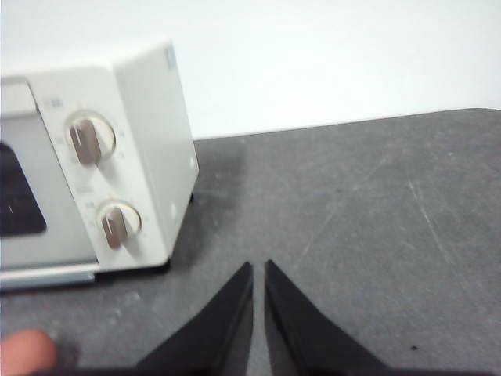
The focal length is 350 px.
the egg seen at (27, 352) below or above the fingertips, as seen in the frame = below
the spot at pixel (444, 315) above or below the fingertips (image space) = below
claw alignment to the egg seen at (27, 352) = left: 159 mm, down: 123 mm
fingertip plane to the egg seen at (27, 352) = 81 mm
